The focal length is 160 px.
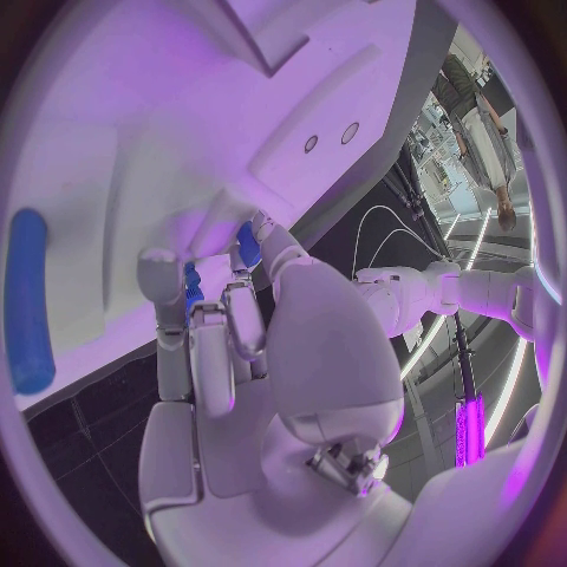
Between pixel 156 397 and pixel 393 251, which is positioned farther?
pixel 393 251

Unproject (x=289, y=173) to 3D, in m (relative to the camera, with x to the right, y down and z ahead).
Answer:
(0.009, -0.067, 0.111)

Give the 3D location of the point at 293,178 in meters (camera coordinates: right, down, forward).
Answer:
(0.013, -0.069, 0.122)

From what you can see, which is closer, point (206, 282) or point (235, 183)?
point (235, 183)

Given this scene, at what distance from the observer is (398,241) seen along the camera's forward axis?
683mm

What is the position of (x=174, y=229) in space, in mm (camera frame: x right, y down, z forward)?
(-63, -26, 83)

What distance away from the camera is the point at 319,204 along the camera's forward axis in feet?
0.811

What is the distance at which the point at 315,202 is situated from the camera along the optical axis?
0.224 m

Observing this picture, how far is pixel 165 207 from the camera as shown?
2.62 inches

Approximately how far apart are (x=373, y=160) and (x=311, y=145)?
0.228 meters

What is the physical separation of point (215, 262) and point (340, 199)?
0.282 metres

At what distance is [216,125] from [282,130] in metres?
0.041

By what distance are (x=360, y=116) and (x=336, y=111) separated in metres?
0.041

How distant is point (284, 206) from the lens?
159 mm

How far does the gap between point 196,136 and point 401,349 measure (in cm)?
133.4

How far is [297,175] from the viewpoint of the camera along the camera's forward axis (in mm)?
121

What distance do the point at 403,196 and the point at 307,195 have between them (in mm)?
609

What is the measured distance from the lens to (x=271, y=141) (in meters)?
0.080

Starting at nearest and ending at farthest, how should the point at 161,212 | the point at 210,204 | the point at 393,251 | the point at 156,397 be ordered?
the point at 161,212, the point at 210,204, the point at 156,397, the point at 393,251

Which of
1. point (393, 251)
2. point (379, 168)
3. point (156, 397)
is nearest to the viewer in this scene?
point (379, 168)

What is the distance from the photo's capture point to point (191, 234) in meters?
0.099

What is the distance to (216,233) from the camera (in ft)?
0.363
